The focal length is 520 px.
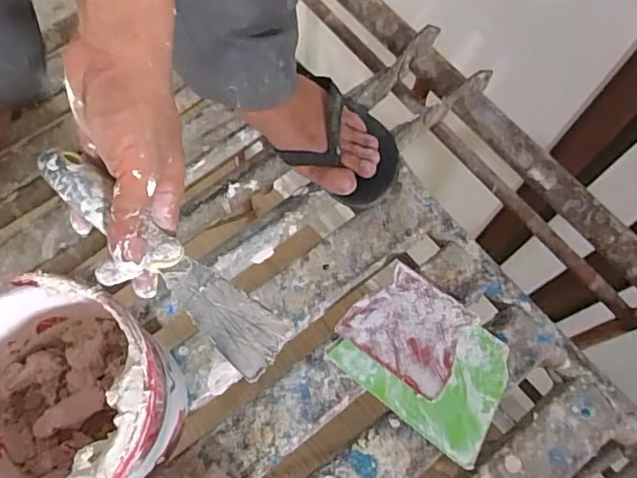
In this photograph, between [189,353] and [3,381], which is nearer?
[3,381]

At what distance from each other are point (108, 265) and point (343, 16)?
2.145ft

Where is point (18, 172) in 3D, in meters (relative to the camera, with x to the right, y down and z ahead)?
(-0.364, -0.080, 0.623)

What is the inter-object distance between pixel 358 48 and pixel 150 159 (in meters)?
0.630

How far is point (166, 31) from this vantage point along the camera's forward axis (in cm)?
28.4

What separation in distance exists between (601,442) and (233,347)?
43.4 centimetres

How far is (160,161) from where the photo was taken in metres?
0.295

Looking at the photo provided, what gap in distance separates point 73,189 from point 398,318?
361 mm

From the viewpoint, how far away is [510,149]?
664 millimetres

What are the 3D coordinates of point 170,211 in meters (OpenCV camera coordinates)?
(-0.096, -0.017, 0.335)

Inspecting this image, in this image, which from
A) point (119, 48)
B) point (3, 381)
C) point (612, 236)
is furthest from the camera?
point (612, 236)

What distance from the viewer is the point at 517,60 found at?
35.39 inches

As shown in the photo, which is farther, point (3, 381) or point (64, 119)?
point (64, 119)

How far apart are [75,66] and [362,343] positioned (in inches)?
14.90

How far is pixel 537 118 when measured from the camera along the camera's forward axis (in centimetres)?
87.8

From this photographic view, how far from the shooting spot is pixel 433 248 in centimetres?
65.7

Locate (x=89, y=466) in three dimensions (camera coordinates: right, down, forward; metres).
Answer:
(-0.150, 0.149, 0.330)

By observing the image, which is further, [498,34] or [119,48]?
[498,34]

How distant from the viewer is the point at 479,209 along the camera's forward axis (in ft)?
4.042

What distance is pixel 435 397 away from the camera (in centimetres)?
53.1

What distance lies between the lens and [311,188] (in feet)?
2.041

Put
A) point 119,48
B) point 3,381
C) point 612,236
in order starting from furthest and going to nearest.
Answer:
point 612,236, point 3,381, point 119,48

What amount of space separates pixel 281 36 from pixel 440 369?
38.6 cm
